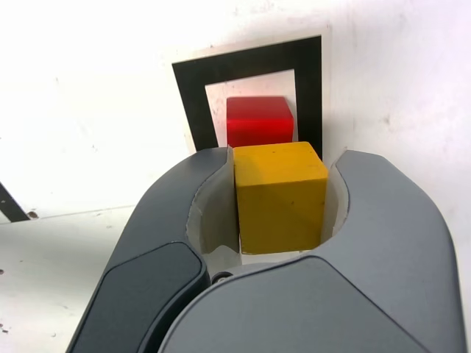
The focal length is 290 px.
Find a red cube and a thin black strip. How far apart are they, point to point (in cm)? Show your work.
Red cube: pixel (259, 120), depth ≈ 16.6 cm
Thin black strip: pixel (10, 209), depth ≈ 25.6 cm
Gap in the image plane ≈ 22.4 cm
Depth gap = 25.6 - 16.6 = 9.0 cm
Total distance = sqrt(gap in the image plane^2 + depth gap^2) = sqrt(22.4^2 + 9.0^2) = 24.1 cm
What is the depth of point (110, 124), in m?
0.21
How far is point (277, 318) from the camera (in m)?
0.05
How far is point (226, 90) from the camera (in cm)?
19.8
